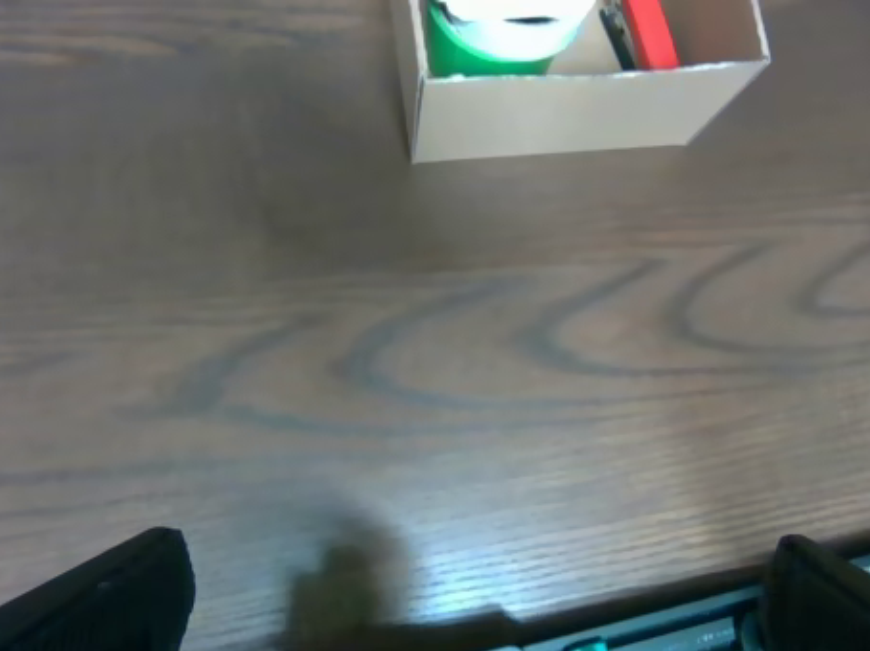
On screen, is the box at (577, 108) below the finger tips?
No.
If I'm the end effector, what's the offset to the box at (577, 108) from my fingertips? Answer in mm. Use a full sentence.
Relative to the jaws and in their own frame, the box is 57 mm to the right, 38 mm up and 300 mm forward.
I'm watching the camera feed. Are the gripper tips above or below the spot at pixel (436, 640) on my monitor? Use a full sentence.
The gripper tips appear above the spot at pixel (436, 640) in the photo.
